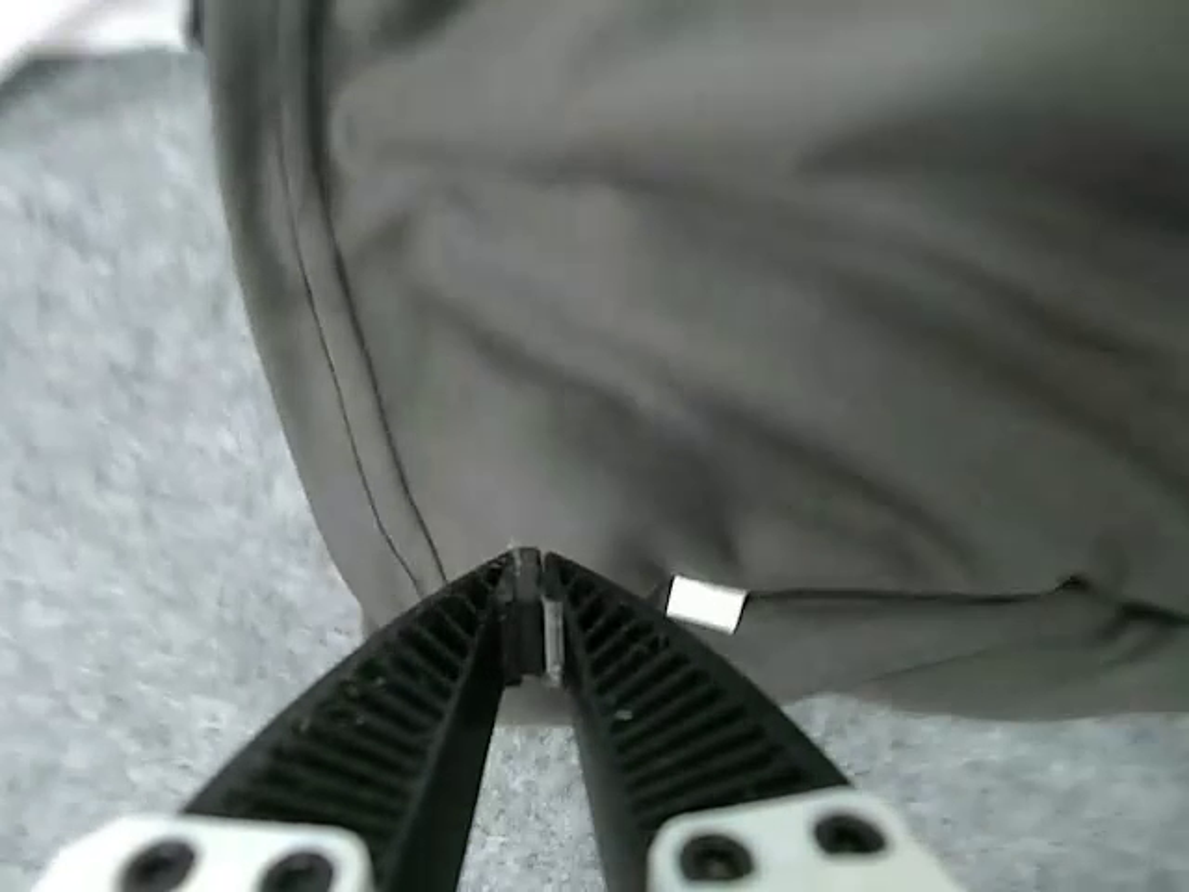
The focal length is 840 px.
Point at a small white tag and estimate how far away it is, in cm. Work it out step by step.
Position in the image: (705, 603)
Opposite edges: (667, 597), (741, 613)
Apparent size = √((741 - 667)² + (613 - 597)²) = 76 px
Actual size ≈ 1.4 cm
Depth = focal length × actual size / apparent size = 840 × 1.4 / 76 = 15.5 cm
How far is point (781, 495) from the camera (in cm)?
15.5
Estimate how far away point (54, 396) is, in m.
0.170
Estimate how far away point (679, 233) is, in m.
0.149
